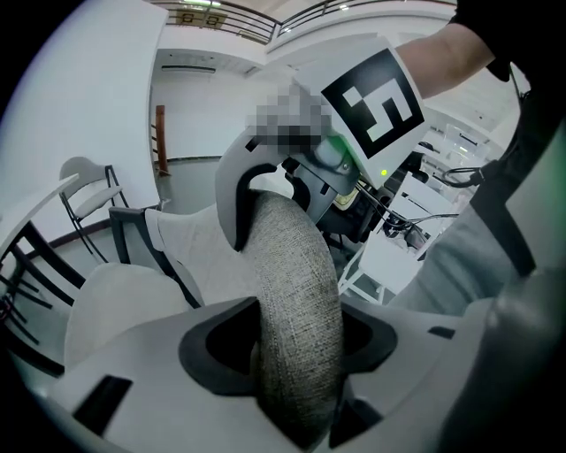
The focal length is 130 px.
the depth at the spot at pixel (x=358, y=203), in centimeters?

78.3

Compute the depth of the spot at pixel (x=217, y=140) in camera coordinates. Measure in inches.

128.1

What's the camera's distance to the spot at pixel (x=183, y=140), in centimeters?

265.6

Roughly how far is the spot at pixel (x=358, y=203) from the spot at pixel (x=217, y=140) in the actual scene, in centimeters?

422.8

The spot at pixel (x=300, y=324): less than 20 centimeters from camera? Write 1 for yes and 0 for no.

1

